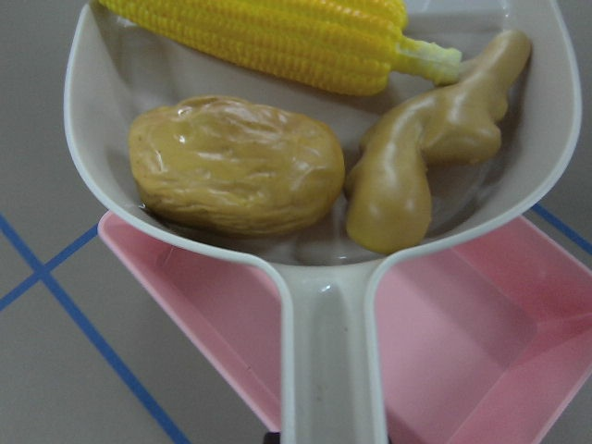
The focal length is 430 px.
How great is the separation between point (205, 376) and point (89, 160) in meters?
0.261

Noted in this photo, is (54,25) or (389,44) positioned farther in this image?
(54,25)

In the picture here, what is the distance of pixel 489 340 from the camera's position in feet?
1.267

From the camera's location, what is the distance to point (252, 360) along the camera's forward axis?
0.378 meters

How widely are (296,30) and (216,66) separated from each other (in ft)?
0.162

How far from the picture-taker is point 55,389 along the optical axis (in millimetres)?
376

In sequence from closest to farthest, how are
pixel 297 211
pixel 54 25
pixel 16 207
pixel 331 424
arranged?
pixel 331 424
pixel 297 211
pixel 16 207
pixel 54 25

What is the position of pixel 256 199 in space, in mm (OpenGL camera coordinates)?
(-15, 10, -165)

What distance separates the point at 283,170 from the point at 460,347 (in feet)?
0.969

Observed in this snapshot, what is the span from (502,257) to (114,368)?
35.6cm

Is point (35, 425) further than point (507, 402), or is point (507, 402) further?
point (35, 425)

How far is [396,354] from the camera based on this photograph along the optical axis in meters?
0.381

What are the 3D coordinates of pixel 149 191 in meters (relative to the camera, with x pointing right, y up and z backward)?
(-0.057, 0.013, -0.168)

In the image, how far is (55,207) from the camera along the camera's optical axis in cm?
43.7

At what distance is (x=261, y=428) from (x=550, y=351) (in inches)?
9.76

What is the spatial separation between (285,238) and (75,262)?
12.21 inches

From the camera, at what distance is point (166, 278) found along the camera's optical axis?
0.401 metres

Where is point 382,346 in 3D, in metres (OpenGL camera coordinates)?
(0.077, -0.108, -0.383)

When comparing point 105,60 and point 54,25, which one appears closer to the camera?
point 105,60

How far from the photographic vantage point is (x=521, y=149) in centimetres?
19.9

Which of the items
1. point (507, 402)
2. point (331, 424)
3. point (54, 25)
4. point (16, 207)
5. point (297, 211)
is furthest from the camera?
point (54, 25)

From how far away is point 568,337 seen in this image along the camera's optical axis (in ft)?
1.128

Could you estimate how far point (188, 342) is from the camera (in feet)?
1.279
